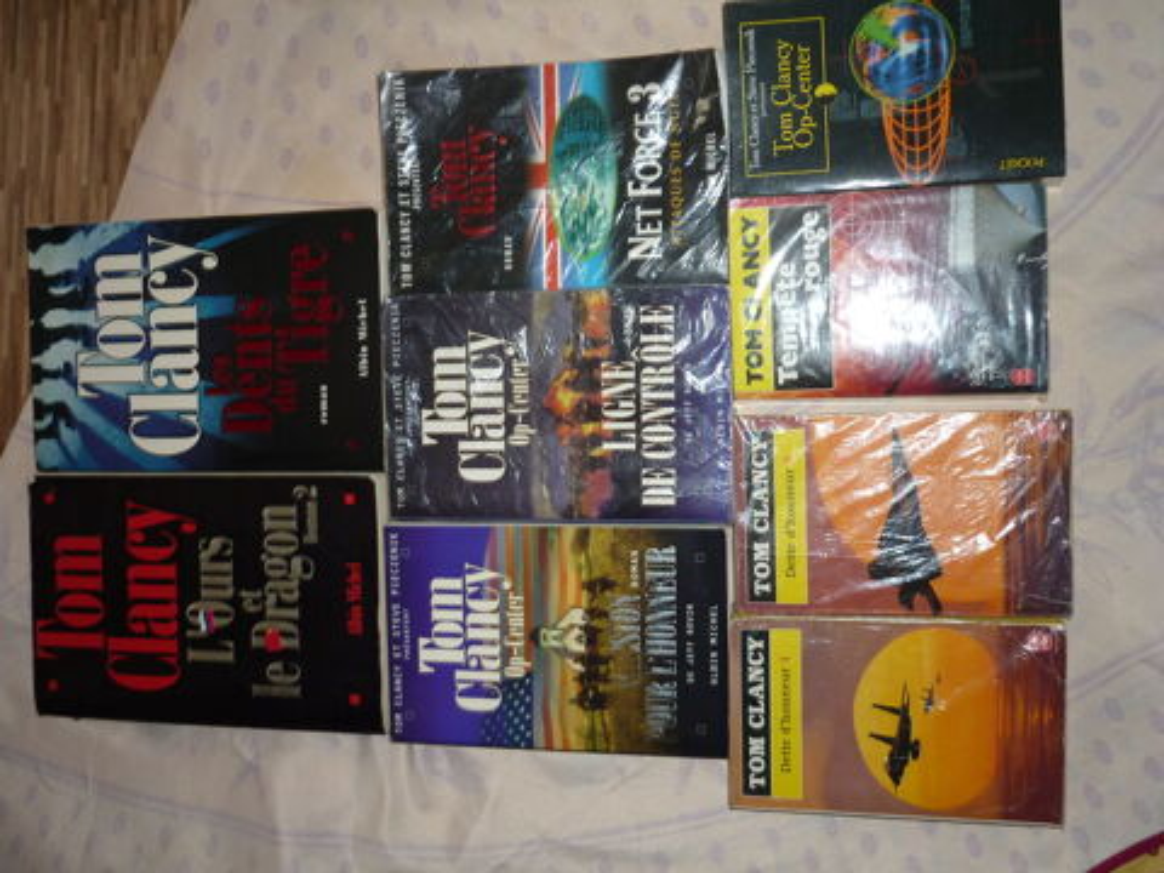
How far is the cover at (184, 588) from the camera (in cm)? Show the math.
Edges: (31, 604), (380, 604)
Physical span ≈ 22.6 cm
Span in the image = 380 − 31 = 349 px
Focal length ≈ 1110 px
Distance = focal length × physical span / span in the image = 1110 × 22.6 / 349 = 71.9 cm
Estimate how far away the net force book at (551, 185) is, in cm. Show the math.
Edges: (384, 170), (726, 170)
Physical span ≈ 20.5 cm
Span in the image = 726 − 384 = 342 px
Distance = focal length × physical span / span in the image = 1110 × 20.5 / 342 = 66.5 cm
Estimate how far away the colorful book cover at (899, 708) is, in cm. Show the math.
Edges: (728, 717), (1065, 723)
Physical span ≈ 19.3 cm
Span in the image = √((1065 − 728)² + (723 − 717)²) = 337 px
Distance = focal length × physical span / span in the image = 1110 × 19.3 / 337 = 63.6 cm
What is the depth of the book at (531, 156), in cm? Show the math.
Edges: (384, 171), (726, 171)
Physical span ≈ 20.5 cm
Span in the image = 726 − 384 = 342 px
Distance = focal length × physical span / span in the image = 1110 × 20.5 / 342 = 66.5 cm
